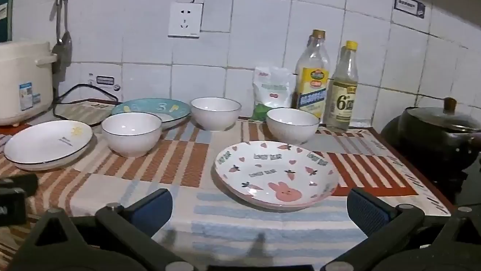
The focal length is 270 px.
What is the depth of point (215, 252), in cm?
34.4
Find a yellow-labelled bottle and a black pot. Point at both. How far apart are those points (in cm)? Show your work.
Yellow-labelled bottle: pixel (344, 85), depth ≈ 67.7 cm
Black pot: pixel (443, 135), depth ≈ 53.4 cm
Gap in the image plane ≈ 25.0 cm
Depth gap = 67.7 − 53.4 = 14.3 cm
Straight-line distance = √(gap in the image plane² + depth gap²) = √(25.0² + 14.3²) = 28.8 cm
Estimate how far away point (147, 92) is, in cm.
71.8
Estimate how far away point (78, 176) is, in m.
0.371
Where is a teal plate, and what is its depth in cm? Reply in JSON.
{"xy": [160, 106], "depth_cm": 69.5}
